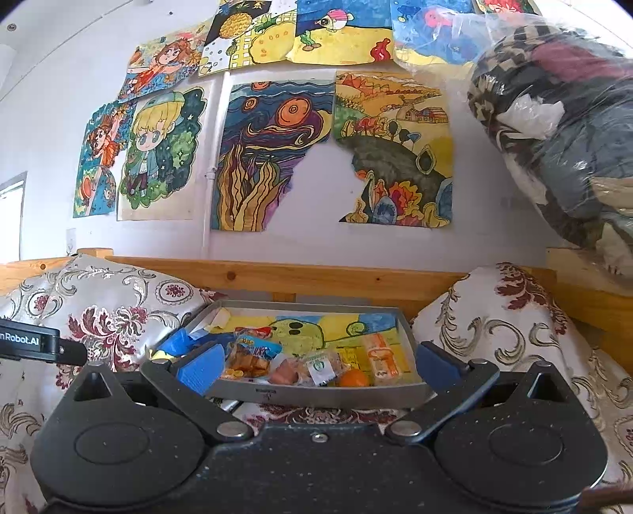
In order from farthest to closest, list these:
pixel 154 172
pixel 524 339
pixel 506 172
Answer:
pixel 154 172 > pixel 506 172 > pixel 524 339

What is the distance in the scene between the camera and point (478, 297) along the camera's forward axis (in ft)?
1.238

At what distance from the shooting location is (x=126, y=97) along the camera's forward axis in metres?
0.633

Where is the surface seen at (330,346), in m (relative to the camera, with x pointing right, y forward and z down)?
(0.016, 0.453, 0.117)

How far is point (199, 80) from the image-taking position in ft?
1.988

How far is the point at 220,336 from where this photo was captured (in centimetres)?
47.5

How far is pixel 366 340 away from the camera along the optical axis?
1.367 ft

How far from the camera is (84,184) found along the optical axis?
0.675 metres

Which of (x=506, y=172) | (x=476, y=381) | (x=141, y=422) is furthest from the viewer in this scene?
(x=506, y=172)

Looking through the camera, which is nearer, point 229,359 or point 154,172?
point 229,359

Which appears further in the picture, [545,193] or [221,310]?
[221,310]

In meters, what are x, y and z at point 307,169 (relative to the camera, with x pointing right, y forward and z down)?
(-0.027, 0.598, -0.217)

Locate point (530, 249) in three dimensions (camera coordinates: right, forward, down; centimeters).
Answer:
(47.8, 54.7, -5.1)

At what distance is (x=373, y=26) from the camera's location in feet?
1.740

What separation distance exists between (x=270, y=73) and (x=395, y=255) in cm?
52.1

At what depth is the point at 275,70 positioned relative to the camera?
0.585 meters

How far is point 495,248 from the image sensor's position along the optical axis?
1.843ft

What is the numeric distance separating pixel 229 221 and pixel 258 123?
233mm

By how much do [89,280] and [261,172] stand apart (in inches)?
16.39

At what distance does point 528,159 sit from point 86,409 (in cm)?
53.3

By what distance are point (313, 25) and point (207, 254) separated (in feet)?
2.075

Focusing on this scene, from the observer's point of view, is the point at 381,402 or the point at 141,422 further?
the point at 381,402

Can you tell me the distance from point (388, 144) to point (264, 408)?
1.769 ft
